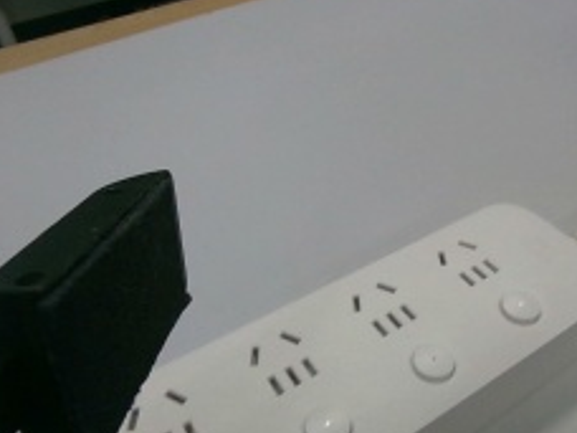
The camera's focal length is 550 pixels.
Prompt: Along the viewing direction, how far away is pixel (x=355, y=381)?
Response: Maybe 0.181 metres.

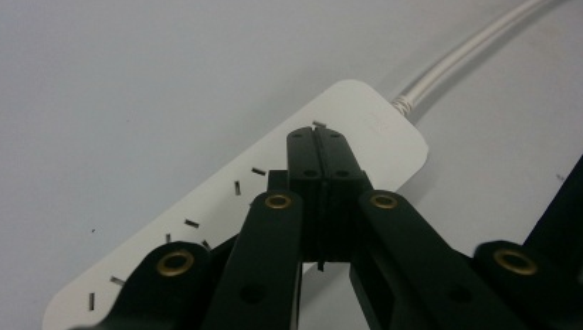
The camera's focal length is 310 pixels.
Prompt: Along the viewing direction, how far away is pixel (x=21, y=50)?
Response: Maybe 0.230 metres.

